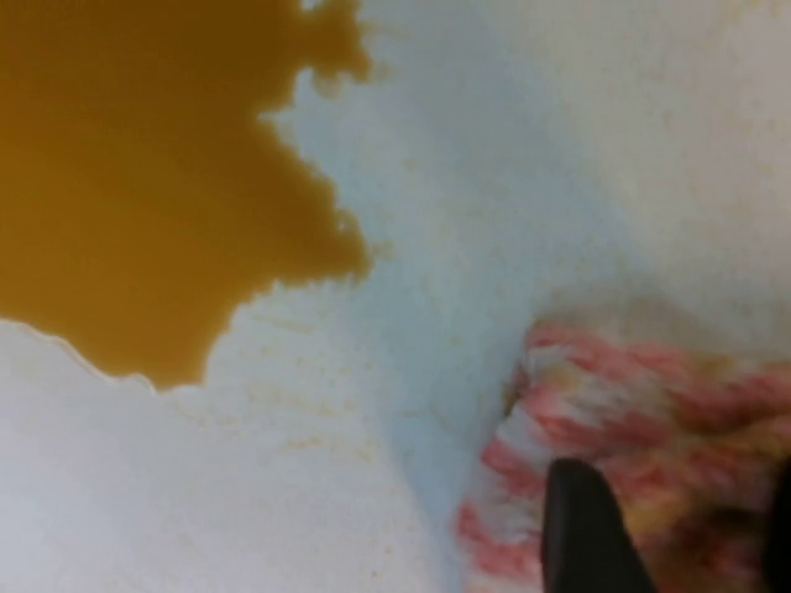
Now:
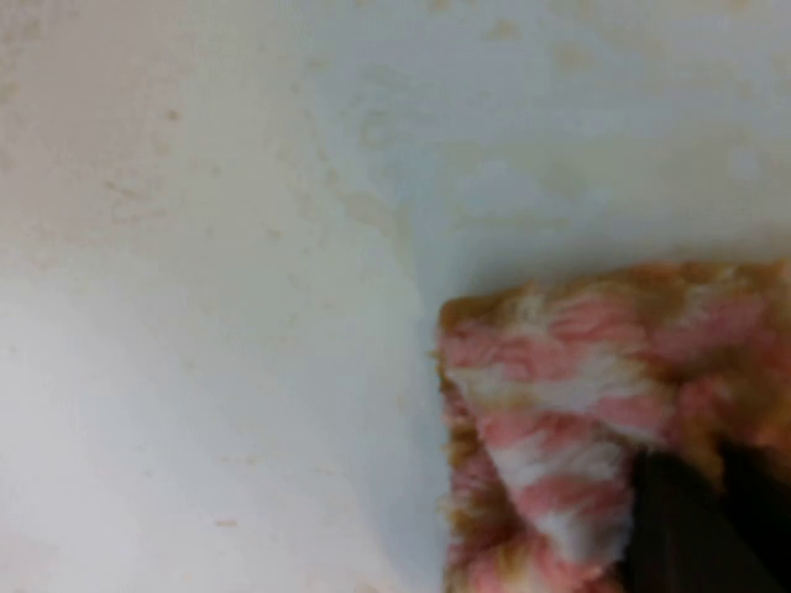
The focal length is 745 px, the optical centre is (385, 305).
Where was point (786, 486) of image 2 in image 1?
on the gripper
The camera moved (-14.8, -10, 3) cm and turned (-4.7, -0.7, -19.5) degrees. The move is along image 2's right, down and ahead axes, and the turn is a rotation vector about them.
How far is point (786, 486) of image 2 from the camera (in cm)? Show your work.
In image 1: it moves with the camera, so can't triangulate
Estimated depth ≈ 10.2 cm
